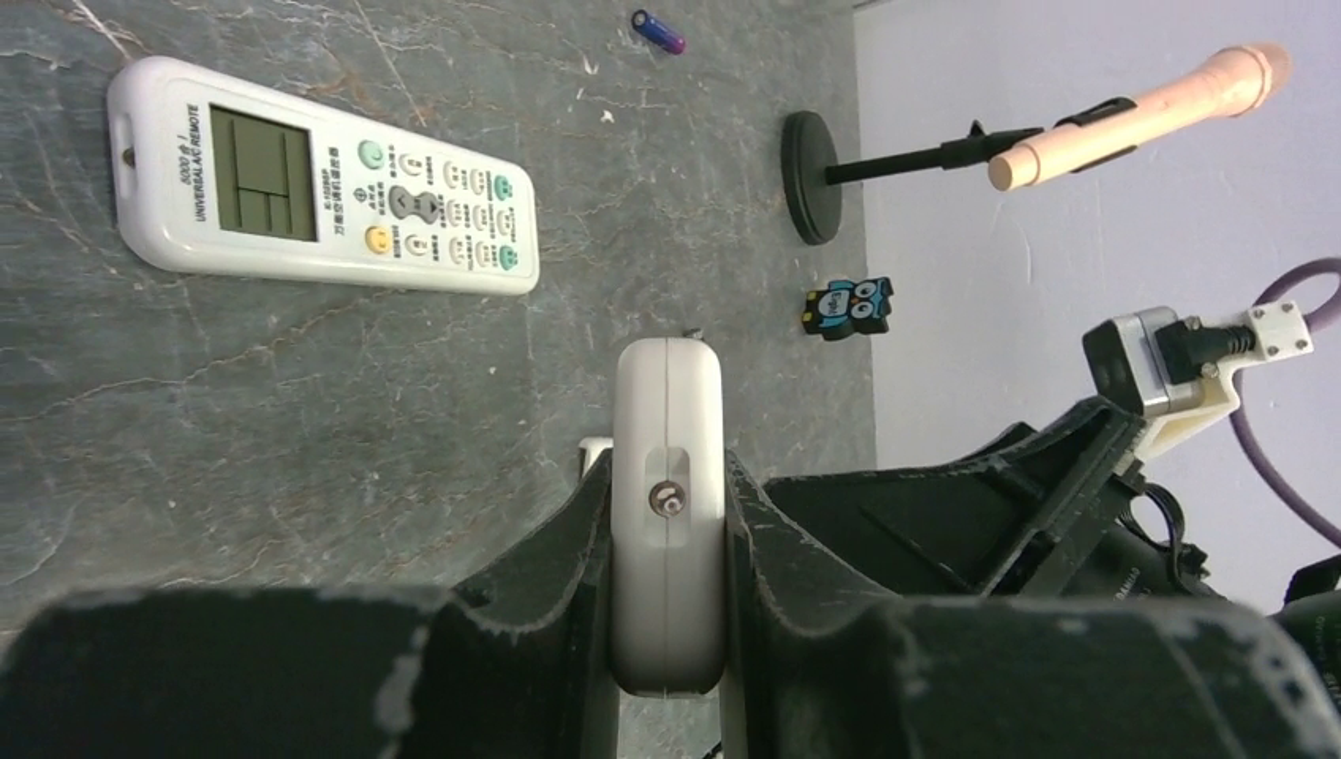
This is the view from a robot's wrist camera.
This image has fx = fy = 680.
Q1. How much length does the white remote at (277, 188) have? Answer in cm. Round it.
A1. 13

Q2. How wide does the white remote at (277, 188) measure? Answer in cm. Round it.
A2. 5

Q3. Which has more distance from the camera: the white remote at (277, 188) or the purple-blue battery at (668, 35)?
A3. purple-blue battery

